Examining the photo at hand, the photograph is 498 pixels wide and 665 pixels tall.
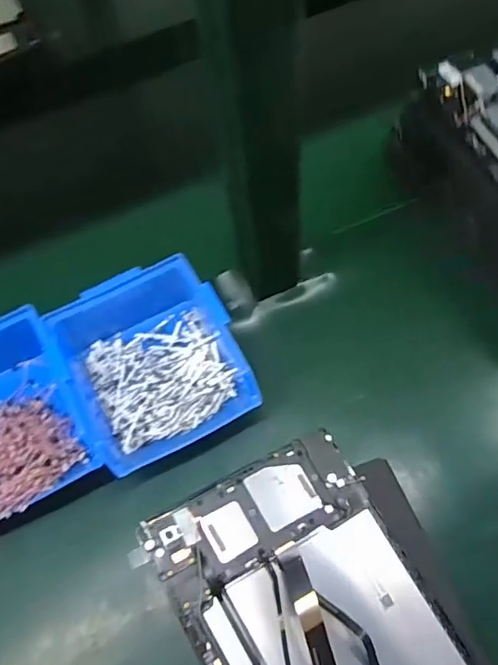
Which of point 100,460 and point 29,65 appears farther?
point 29,65

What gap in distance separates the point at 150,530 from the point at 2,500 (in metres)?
0.132

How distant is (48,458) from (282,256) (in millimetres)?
233

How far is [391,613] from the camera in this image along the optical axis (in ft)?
1.063

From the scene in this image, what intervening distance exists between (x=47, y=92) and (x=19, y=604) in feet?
2.055

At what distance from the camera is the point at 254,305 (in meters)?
0.476

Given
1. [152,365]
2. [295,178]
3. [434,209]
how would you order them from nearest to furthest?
1. [295,178]
2. [152,365]
3. [434,209]

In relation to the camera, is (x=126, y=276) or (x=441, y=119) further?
(x=441, y=119)

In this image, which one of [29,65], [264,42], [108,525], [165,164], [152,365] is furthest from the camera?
[165,164]

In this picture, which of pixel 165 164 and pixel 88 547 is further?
pixel 165 164

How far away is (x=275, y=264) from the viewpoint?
393 mm

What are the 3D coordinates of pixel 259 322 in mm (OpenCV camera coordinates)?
(10, -6, 472)

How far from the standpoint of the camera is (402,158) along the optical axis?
1.711 feet

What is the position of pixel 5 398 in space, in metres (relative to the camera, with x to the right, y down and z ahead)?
(-0.201, 0.058, 0.448)

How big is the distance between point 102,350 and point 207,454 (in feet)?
0.419

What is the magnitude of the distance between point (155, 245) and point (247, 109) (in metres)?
0.610

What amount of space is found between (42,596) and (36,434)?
0.124 metres

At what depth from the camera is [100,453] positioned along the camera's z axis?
0.381 m

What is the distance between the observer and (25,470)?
40.0 centimetres

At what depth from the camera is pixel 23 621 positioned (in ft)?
1.279

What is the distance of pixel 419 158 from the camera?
0.500 metres

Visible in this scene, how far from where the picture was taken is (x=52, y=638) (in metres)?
0.383

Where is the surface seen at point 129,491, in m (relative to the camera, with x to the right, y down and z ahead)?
(-0.093, 0.126, 0.407)
